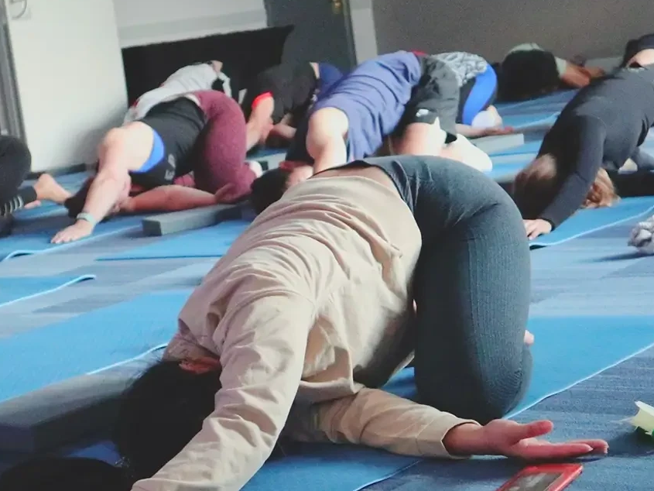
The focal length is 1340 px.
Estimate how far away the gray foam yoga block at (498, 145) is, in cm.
706.6
